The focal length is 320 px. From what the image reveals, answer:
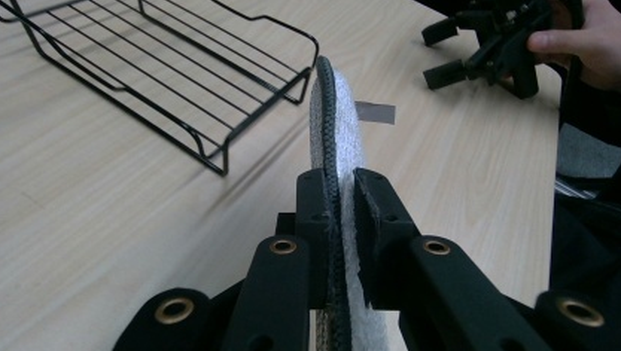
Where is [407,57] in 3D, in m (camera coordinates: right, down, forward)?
(0.121, -0.147, 0.401)

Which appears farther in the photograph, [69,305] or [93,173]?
[93,173]

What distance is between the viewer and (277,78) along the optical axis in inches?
12.65

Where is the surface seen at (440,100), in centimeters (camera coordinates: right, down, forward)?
(14.5, -8.4, 36.0)

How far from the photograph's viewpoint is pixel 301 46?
1.193 ft

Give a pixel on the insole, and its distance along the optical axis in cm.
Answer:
(338, 139), 12.4 cm

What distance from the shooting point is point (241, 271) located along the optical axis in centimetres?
20.3

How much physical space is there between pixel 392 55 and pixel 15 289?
15.73 inches

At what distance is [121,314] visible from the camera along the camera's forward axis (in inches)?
6.89

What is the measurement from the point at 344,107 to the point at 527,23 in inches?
11.37

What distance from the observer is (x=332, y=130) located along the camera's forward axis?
125 millimetres

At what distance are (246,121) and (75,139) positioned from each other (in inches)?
5.03

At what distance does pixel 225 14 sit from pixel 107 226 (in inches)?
10.84

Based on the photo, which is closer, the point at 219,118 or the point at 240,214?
the point at 240,214

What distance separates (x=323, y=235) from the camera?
78 millimetres

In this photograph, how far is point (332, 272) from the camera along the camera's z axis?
0.09 meters

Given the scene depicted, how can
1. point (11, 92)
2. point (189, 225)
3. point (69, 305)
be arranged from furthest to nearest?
point (11, 92), point (189, 225), point (69, 305)

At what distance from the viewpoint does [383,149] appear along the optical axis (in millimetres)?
295
